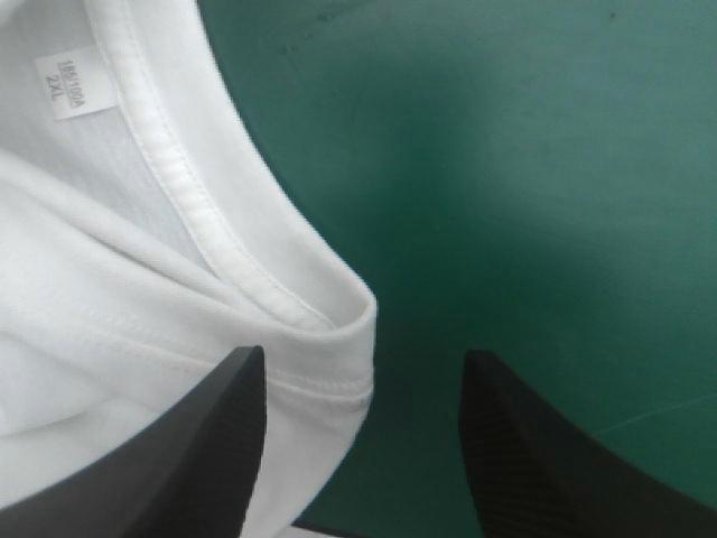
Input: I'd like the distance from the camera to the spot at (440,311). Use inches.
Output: Approximately 5.6 in
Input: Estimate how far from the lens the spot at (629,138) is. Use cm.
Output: Approximately 12.7 cm
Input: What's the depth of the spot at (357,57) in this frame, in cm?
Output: Approximately 12.8 cm
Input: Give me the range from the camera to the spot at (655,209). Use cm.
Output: Approximately 13.0 cm
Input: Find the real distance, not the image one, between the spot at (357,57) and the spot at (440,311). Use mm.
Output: Approximately 65 mm
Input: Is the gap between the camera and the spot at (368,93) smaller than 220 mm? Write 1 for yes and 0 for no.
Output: 1
